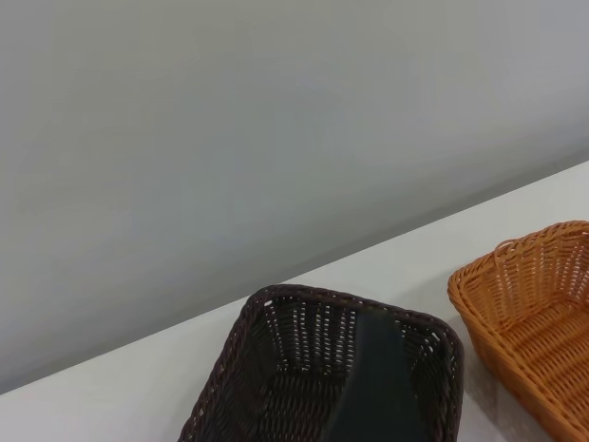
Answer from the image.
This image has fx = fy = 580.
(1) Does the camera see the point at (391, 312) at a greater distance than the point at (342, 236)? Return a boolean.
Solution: false
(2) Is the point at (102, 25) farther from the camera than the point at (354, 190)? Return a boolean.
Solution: false
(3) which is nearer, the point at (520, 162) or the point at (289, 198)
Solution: point at (289, 198)
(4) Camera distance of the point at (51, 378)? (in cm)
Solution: 64.8
